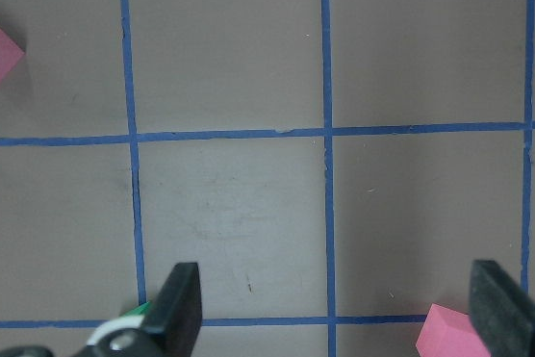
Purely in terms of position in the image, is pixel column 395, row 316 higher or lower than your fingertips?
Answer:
Lower
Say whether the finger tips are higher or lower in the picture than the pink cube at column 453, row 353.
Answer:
Higher
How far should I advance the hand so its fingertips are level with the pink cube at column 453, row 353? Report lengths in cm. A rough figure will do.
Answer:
30
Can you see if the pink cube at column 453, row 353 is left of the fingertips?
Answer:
Nope
